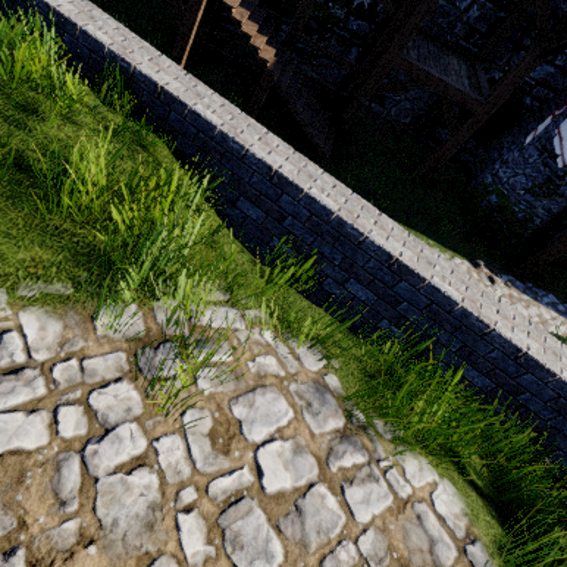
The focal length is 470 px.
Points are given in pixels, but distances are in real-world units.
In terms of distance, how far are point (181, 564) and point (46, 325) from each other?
1.49 meters

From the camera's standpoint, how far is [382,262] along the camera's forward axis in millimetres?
4942

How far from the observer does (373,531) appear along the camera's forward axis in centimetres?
307

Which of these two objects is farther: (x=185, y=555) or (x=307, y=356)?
(x=307, y=356)

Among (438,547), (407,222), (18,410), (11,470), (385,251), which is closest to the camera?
(11,470)

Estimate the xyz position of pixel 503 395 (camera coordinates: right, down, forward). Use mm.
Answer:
(2258, 1142, 5394)

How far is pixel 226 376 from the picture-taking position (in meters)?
3.07

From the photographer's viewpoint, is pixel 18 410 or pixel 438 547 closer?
pixel 18 410

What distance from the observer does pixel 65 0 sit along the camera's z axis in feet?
15.4

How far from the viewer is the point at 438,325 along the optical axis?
5.16 meters

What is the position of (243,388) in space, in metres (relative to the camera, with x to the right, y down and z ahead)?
(-0.29, 0.68, 3.19)

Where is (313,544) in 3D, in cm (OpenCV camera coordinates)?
(15, 145, 284)

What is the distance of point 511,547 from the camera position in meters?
3.74

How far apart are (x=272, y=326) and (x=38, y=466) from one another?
196 cm

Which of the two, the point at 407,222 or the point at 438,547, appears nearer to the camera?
the point at 438,547

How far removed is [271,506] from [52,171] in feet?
9.10

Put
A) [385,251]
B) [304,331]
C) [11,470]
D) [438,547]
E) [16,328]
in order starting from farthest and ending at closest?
[385,251]
[304,331]
[438,547]
[16,328]
[11,470]

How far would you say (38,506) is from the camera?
225 cm

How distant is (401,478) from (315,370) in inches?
35.3

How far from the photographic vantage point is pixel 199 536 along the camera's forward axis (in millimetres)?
2551

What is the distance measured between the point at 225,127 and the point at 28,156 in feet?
6.73

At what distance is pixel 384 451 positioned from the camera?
3.50 m

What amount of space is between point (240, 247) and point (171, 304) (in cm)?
166
